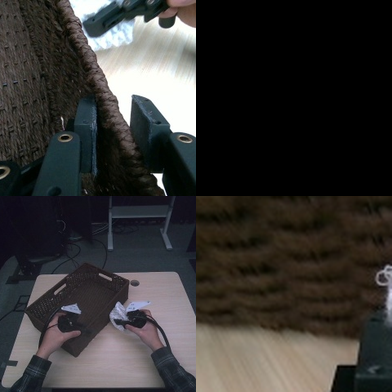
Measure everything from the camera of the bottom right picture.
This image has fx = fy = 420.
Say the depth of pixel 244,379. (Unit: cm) 18.2 centimeters
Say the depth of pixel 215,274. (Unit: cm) 16.3 centimeters
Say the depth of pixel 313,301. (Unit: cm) 16.1 centimeters
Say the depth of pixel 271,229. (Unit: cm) 13.8 centimeters
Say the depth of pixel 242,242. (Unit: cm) 14.6 centimeters
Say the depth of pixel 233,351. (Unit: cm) 19.3 centimeters
